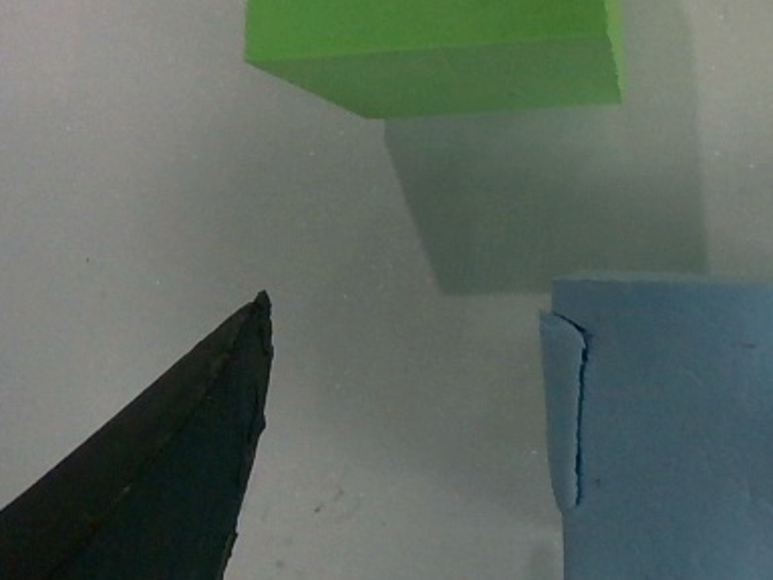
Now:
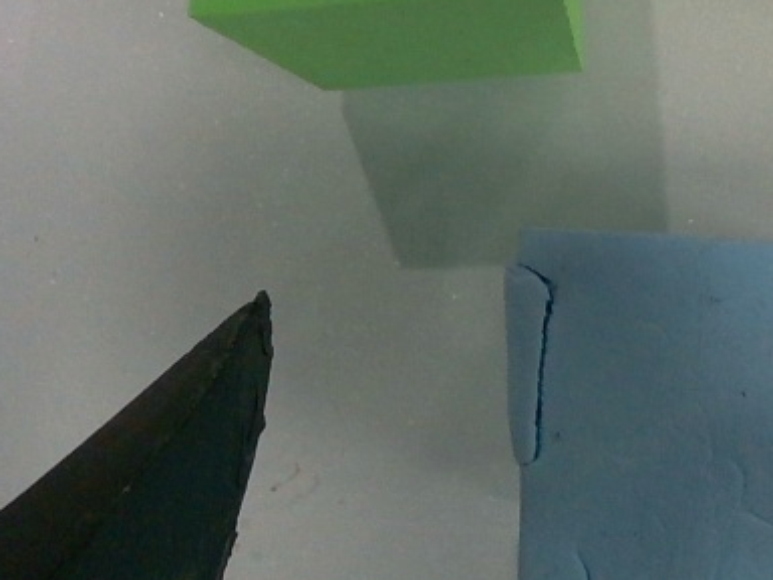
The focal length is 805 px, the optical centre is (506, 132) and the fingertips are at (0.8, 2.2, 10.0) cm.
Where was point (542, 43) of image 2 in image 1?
[586, 81]
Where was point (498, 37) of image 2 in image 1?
[543, 76]
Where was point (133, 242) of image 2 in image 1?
[181, 263]
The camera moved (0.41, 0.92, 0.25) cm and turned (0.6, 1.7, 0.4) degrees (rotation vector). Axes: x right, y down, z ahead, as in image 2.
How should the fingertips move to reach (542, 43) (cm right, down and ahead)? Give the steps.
Match in image 1: (586, 81)
Lens distortion: small
Without the rotation = (586, 81) rotated by (-0.6, -1.7, -0.4) degrees = (562, 89)
Disparity in y = 89 − 43 = 46 px
Pixels from centre = 89 − 132 = -43 px
Depth = (focal length × move down − pixels from centre × move ahead) / disparity = (805 × 0.92 − (-43) × 0.25) / 46 = (740.6 − (-10.75)) / 46 = 751.35 / 46 = 16.3 cm
Right of the camera = (x − centre x) × depth / focal length = (542 − 506) × 16.3 / 805 = 0.7 cm
Down from the camera = (y − centre y) × depth / focal length = (43 − 132) × 16.3 / 805 = -1.8 cm
From the fingertips = (right, down, depth) − fingertips = (0.7, -1.8, 16.3) − (0.8, 2.2, 10.0) = (-0.1, -4.0, 6.3) cm
If I closed now, would that point be between the fingertips? no
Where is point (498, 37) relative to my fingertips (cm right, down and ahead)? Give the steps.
Match in image 1: (543, 76)
Lens distortion: small
Without the rotation = (543, 76) rotated by (-0.6, -1.7, -0.4) degrees = (519, 84)
Disparity in y = 84 − 37 = 47 px
Pixels from centre = 84 − 132 = -48 px
Depth = (focal length × move down − pixels from centre × move ahead) / disparity = (805 × 0.92 − (-48) × 0.25) / 47 = (740.6 − (-12)) / 47 = 752.6 / 47 = 16.0 cm
Right of the camera = (x − centre x) × depth / focal length = (498 − 506) × 16.0 / 805 = -0.2 cm
Down from the camera = (y − centre y) × depth / focal length = (37 − 132) × 16.0 / 805 = -1.9 cm
From the fingertips = (right, down, depth) − fingertips = (-0.2, -1.9, 16.0) − (0.8, 2.2, 10.0) = (-1.0, -4.1, 6.0) cm
If I closed now, would that point be between the fingertips? no
